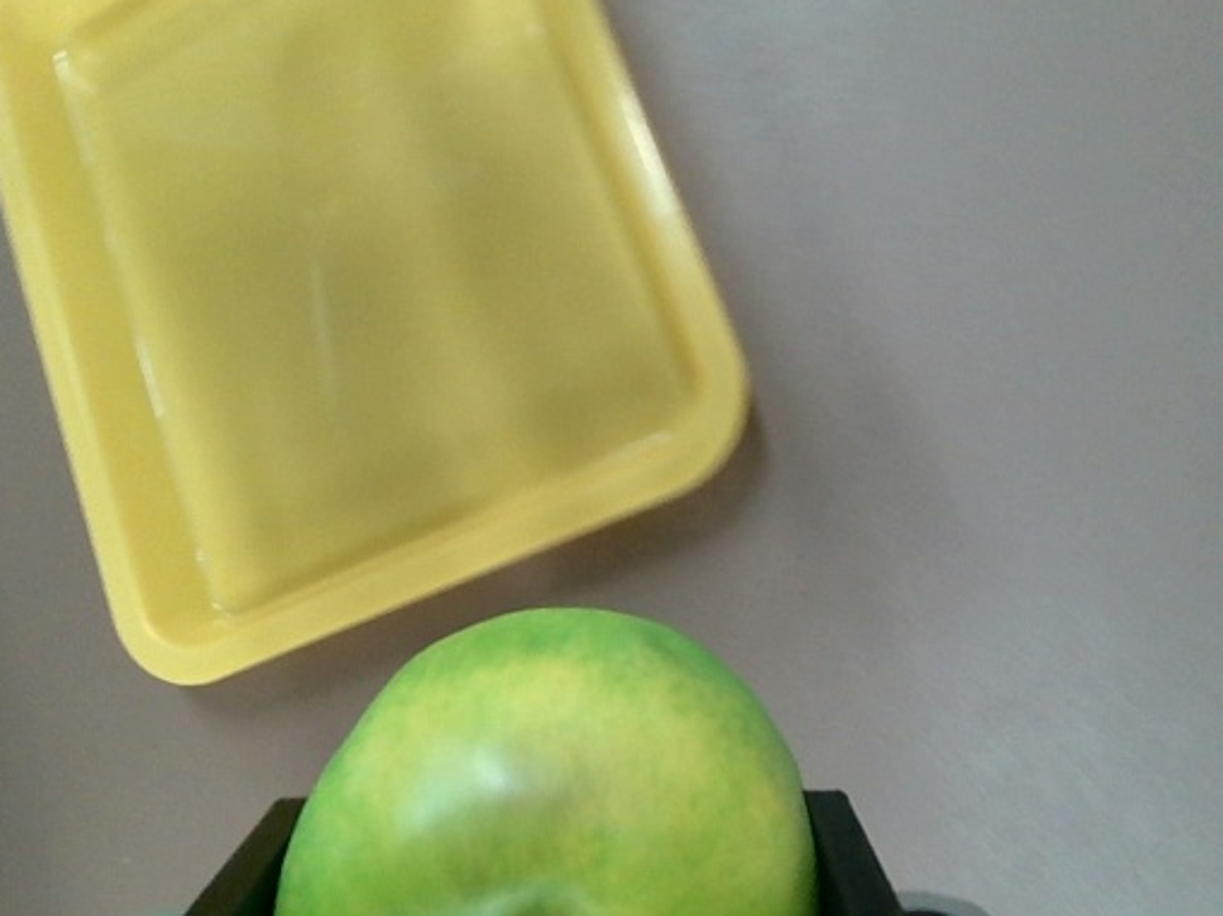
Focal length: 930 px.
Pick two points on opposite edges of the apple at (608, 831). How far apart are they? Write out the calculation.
Physical span ≈ 6.9 cm
Endpoints: (296, 831), (808, 831)
Apparent span = 808 − 296 = 512 px
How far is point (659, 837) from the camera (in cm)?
11.5
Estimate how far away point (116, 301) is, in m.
0.403
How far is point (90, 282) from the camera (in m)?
0.396
